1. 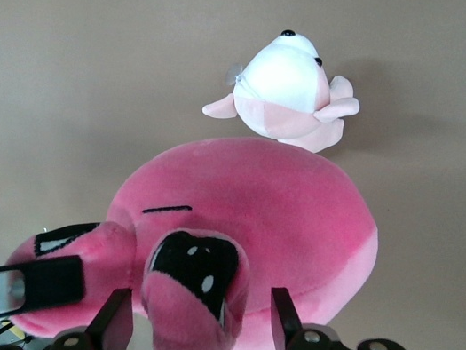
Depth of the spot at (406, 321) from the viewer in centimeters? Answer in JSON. {"result_cm": 50.3}
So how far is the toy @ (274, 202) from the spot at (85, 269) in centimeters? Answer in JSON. {"result_cm": 10.0}
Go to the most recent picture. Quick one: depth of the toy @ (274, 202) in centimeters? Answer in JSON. {"result_cm": 17.9}
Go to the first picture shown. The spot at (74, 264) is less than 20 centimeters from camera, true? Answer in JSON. {"result": true}
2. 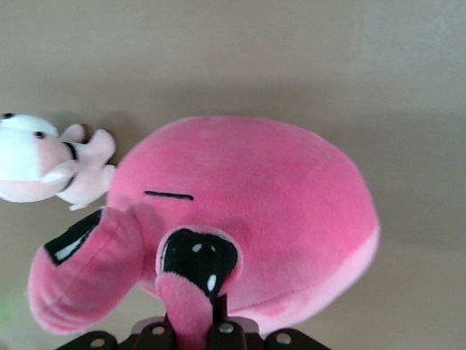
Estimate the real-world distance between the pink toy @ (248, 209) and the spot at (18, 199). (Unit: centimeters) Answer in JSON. {"result_cm": 37.1}
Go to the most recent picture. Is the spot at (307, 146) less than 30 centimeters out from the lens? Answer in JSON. {"result": true}
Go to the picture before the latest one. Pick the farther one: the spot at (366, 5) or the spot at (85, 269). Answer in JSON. {"result": "spot at (366, 5)"}
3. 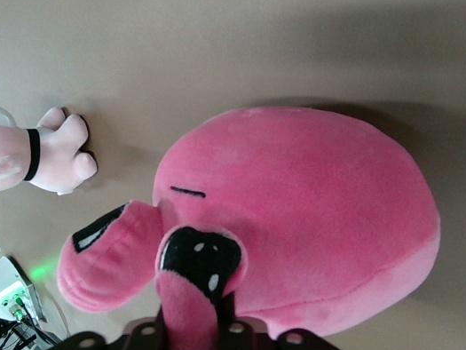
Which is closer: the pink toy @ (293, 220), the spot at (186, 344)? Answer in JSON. {"result": "spot at (186, 344)"}
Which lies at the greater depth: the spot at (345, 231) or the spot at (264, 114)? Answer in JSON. {"result": "spot at (264, 114)"}
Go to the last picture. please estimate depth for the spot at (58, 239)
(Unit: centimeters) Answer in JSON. {"result_cm": 73.5}
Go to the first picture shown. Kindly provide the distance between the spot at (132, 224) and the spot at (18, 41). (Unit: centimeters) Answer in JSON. {"result_cm": 85.9}
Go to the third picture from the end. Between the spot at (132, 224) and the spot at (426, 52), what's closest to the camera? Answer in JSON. {"result": "spot at (132, 224)"}
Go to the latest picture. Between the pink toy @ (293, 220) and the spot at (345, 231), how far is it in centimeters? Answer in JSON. {"result_cm": 2.6}
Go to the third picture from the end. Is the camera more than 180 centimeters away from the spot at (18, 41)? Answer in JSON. {"result": false}
